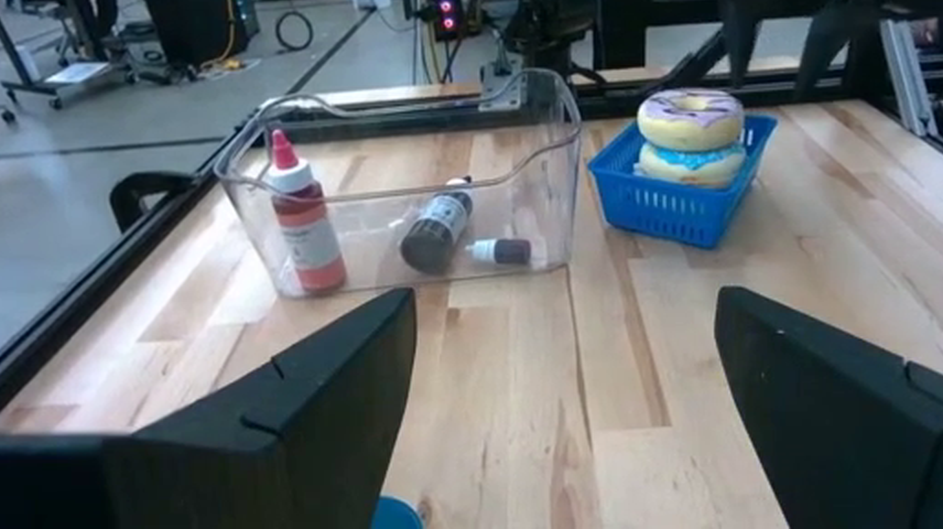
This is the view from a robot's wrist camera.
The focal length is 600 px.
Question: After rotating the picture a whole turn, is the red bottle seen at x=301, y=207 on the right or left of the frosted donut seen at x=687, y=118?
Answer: left

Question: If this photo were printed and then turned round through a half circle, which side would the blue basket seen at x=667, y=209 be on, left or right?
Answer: left

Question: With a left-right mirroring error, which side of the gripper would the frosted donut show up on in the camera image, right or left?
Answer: left

